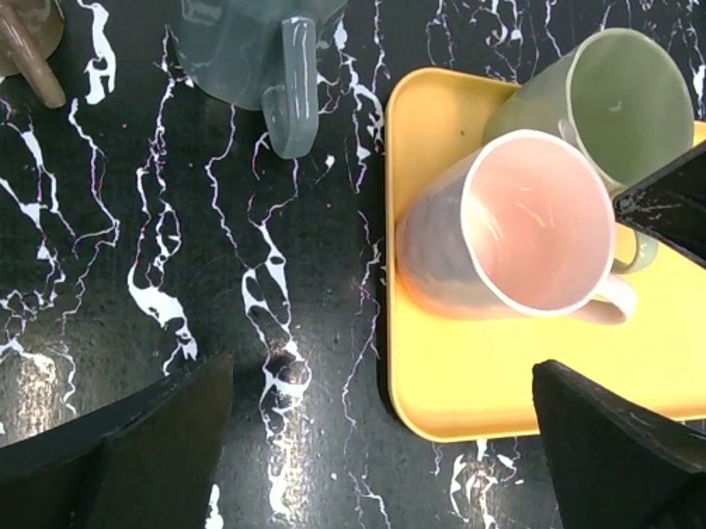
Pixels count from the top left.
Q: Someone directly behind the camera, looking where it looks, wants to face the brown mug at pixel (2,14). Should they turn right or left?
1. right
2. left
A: 2
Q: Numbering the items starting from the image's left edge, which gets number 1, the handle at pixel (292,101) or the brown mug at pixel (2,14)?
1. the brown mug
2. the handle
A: 1
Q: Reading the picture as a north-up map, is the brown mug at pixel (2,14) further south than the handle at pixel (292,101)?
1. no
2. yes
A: 1
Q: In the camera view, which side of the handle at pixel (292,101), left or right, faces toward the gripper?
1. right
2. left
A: 1
